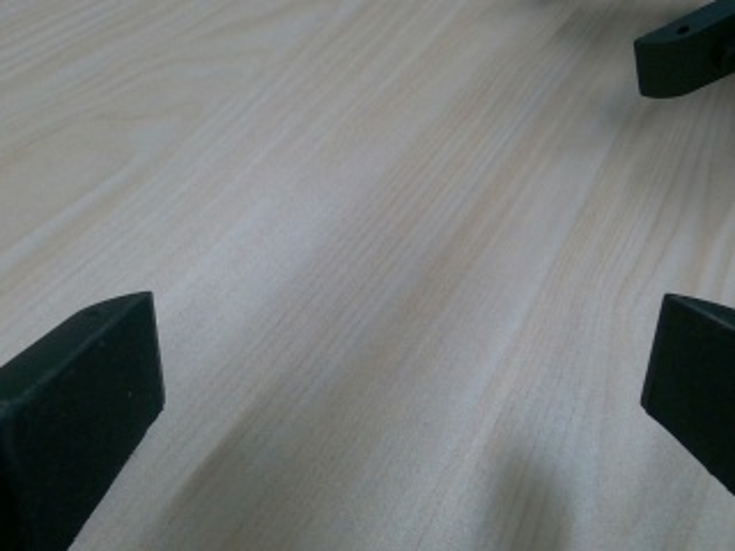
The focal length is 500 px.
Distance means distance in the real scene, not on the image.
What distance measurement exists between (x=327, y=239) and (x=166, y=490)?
0.075 meters

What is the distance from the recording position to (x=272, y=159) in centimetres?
15.9

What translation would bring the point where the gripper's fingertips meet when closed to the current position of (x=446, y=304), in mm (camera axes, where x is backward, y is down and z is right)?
(-22, 0, 14)

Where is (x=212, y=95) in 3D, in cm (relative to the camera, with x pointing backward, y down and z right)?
(-17.3, -6.3, -5.4)

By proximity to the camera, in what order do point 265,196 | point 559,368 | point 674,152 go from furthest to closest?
point 674,152 → point 265,196 → point 559,368

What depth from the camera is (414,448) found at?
11.4cm

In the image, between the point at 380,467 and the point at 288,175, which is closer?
the point at 380,467

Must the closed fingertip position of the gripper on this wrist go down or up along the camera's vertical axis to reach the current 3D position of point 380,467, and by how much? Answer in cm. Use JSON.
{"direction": "down", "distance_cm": 3.5}

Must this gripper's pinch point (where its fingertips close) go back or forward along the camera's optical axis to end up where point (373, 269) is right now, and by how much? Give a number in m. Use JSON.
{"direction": "forward", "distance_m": 0.026}

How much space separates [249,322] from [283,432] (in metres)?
0.030

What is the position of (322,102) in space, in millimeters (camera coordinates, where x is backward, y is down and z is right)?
(-177, -61, -16)

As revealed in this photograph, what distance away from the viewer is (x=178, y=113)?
0.166 metres

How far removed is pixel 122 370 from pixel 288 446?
0.050 metres

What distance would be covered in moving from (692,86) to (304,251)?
0.417 feet

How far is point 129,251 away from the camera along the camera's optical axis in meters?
0.135

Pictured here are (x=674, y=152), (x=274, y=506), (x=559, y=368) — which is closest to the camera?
(x=274, y=506)

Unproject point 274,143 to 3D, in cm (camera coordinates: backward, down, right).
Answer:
(-16.3, -4.3, -3.1)

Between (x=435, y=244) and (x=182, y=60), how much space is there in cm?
11.8

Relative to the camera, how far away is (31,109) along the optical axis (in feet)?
0.528

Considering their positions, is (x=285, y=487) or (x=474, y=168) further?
(x=474, y=168)

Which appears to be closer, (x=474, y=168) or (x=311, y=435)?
(x=311, y=435)

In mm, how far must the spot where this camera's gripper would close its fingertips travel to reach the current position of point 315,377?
27

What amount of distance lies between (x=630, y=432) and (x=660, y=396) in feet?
0.135

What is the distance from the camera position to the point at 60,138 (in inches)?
6.11

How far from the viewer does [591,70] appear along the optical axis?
0.203m

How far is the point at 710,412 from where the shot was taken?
77mm

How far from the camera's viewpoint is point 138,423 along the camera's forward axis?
0.076 meters
